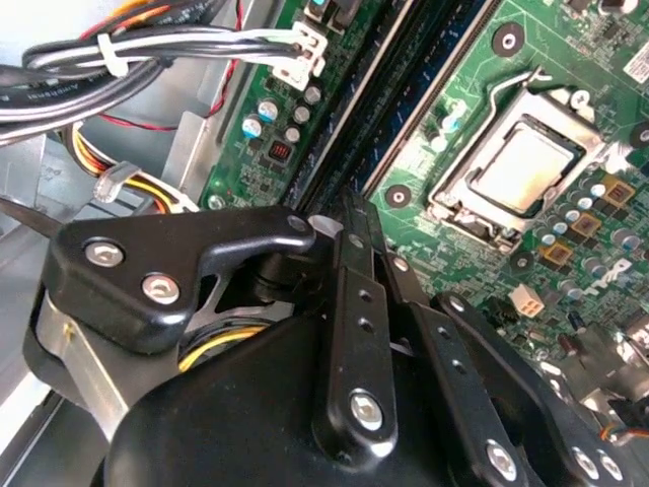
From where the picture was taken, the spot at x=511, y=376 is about 0.100 meters away.
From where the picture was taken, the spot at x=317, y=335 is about 0.087 meters away.
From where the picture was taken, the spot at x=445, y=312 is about 0.116 meters away.
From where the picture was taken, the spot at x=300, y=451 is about 0.061 meters away.
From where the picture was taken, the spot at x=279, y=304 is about 0.120 meters away.
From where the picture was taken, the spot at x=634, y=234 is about 0.192 meters away.
